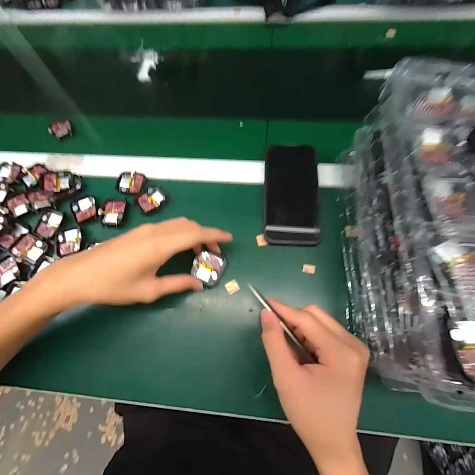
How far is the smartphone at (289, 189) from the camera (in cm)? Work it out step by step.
Edge pixels: (292, 146), (292, 245)
True size parallel to the image plane: about 14.4 cm
Size in pixels = 245 - 146 = 99 px
Focal length: about 220 px
Distance from the camera = focal length * true size / size in pixels = 220 * 14.4 / 99 = 32.0 cm
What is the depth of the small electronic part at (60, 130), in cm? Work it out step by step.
Edge pixels: (48, 132), (72, 125)
True size parallel to the image plane: about 4.5 cm
Size in pixels = sqrt((72 - 48)^2 + (132 - 125)^2) = 25 px
Distance from the camera = focal length * true size / size in pixels = 220 * 4.5 / 25 = 39.6 cm
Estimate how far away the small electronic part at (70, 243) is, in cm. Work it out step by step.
Edge pixels: (69, 229), (69, 254)
True size parallel to the image plane: about 3.7 cm
Size in pixels = 254 - 229 = 25 px
Distance from the camera = focal length * true size / size in pixels = 220 * 3.7 / 25 = 32.6 cm
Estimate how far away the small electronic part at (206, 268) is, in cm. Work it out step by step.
Edge pixels: (218, 253), (204, 286)
True size parallel to the image plane: about 4.6 cm
Size in pixels = sqrt((218 - 204)^2 + (286 - 253)^2) = 36 px
Distance from the camera = focal length * true size / size in pixels = 220 * 4.6 / 36 = 28.1 cm
